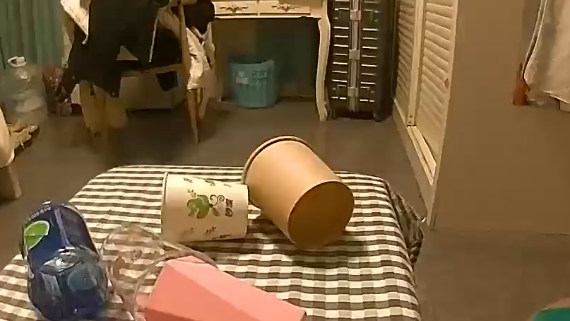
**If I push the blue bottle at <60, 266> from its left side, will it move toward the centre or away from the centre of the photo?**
toward the centre

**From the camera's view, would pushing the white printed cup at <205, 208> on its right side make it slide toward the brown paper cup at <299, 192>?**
no

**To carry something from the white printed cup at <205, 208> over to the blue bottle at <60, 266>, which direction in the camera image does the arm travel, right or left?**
left

